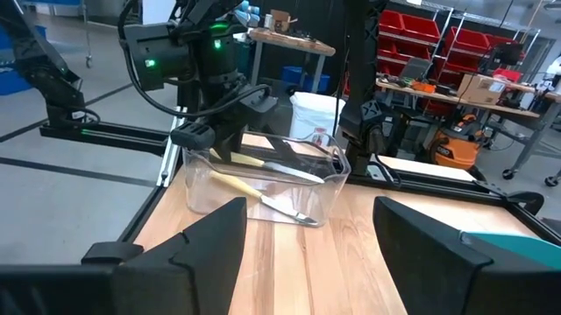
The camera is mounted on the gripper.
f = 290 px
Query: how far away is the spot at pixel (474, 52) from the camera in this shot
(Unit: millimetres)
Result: 3501 millimetres
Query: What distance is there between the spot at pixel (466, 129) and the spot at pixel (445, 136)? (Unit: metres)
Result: 0.186 metres
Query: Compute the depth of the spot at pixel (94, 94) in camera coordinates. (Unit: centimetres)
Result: 299.2 centimetres
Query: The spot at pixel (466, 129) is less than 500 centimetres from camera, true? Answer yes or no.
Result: yes
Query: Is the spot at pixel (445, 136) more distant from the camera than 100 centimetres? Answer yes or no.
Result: yes
